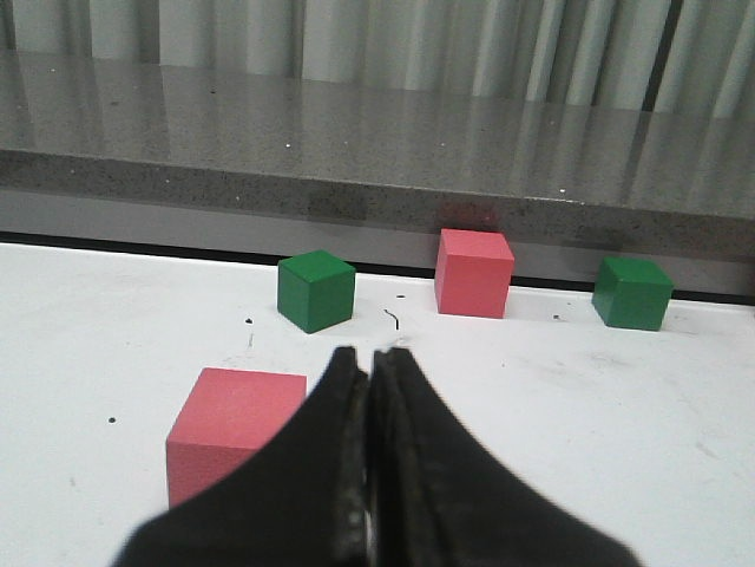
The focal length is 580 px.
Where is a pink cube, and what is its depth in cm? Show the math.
Pixel: (474, 273)
Opposite edges: (470, 316), (477, 231)
Apparent size = √((477 − 470)² + (316 − 231)²) = 85 px
Actual size ≈ 8.1 cm
Distance from the camera = focal length × actual size / apparent size = 580 × 8.1 / 85 = 55.3 cm
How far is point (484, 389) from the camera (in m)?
0.432
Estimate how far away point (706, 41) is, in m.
1.114
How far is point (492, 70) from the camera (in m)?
1.128
